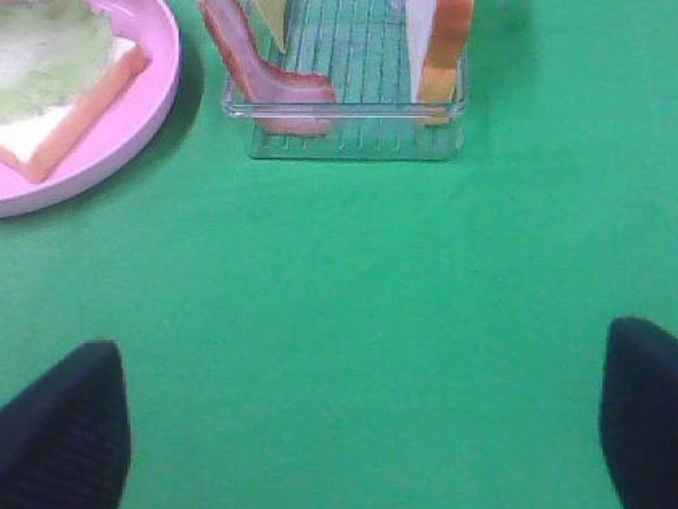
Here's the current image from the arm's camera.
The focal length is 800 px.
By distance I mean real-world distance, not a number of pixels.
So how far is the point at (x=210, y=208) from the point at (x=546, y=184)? 18.6 cm
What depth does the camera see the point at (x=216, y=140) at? 47.4 cm
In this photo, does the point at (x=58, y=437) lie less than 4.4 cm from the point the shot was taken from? no
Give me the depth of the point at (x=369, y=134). 45.3 cm
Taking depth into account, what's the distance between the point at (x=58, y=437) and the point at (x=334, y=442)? 27.8 cm
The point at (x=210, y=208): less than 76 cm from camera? yes
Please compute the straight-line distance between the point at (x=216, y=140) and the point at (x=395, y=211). 11.9 cm
